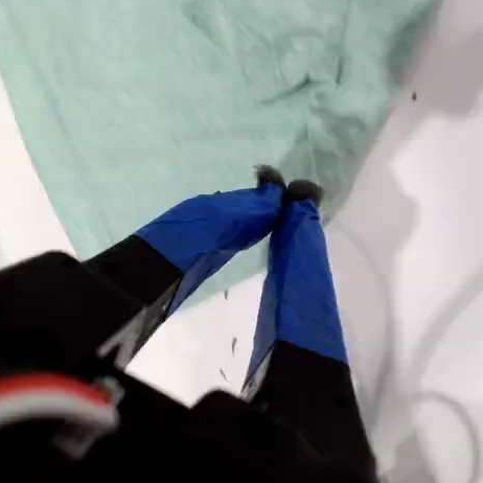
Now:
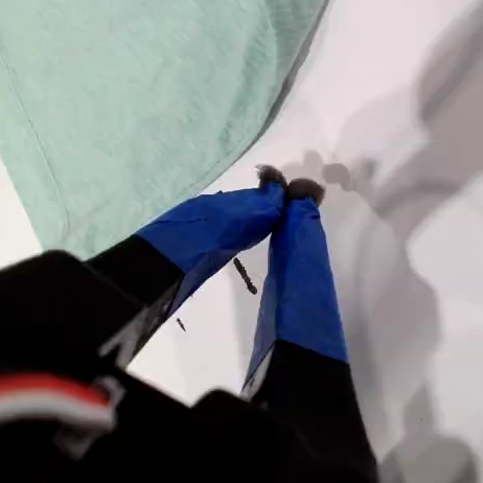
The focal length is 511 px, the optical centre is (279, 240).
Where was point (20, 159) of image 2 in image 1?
[69, 200]
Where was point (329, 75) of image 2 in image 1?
[375, 207]
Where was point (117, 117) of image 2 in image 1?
[178, 190]
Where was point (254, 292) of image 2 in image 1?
hidden
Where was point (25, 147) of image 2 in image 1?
[76, 192]
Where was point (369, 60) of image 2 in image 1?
[407, 204]
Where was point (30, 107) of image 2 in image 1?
[84, 159]
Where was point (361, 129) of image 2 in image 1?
[396, 249]
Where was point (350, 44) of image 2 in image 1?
[393, 190]
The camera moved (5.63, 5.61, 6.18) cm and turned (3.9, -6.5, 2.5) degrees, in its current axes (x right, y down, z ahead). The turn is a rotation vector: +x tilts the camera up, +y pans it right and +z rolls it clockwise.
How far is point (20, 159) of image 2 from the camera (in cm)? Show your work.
Match in image 1: (69, 200)
Lens distortion: small
Without the rotation = (69, 200) rotated by (-3.9, 6.5, -2.5) degrees = (134, 243)
Shift in x = 134 - 20 = 114 px
Pixels from centre = 134 - 279 = -145 px
Depth = (focal length * move right - pixels from centre * move ahead) / shift = (511 * 5.63 - (-145) * 6.18) / 114 = (2876.93 - (-896.1)) / 114 = 3773.03 / 114 = 33.1 cm
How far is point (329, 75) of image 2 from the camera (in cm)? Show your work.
Match in image 1: (375, 207)
Lens distortion: small
Without the rotation = (375, 207) rotated by (-3.9, 6.5, -2.5) degrees = (435, 236)
Shift in y = 236 - 75 = 161 px
Pixels from centre = 236 - 240 = -4 px
Depth = (focal length * move down - pixels from centre * move ahead) / shift = (511 * 5.61 - (-4) * 6.18) / 161 = (2866.71 - (-24.72)) / 161 = 2891.43 / 161 = 18.0 cm
